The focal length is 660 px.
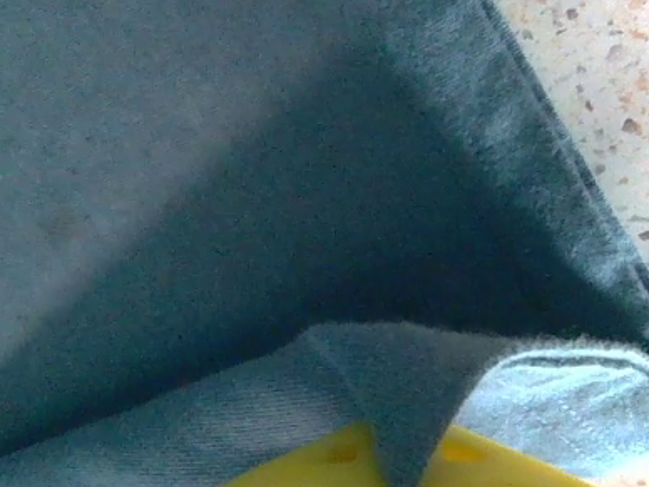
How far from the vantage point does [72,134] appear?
0.529 ft

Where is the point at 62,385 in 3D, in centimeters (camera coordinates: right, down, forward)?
(-7.5, 4.1, 19.9)

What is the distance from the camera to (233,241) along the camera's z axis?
16.2 centimetres

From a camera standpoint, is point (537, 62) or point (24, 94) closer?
point (537, 62)

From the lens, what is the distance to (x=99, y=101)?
15.5 cm

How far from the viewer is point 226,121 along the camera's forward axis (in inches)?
5.84

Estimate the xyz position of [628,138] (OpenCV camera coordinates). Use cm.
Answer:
(6.1, -2.1, 12.5)

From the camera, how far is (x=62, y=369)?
0.20m

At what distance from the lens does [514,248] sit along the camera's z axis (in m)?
0.14

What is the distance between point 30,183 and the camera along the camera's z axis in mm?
171

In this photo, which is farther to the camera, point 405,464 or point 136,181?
point 136,181

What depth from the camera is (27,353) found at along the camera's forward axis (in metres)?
0.20

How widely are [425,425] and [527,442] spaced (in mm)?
85

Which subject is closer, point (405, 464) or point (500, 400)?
point (405, 464)

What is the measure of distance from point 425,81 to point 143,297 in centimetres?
9.4

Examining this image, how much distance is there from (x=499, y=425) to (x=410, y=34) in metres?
0.09

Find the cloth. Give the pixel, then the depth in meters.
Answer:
(408, 415), 0.087 meters

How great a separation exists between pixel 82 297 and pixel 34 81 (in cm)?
5.8
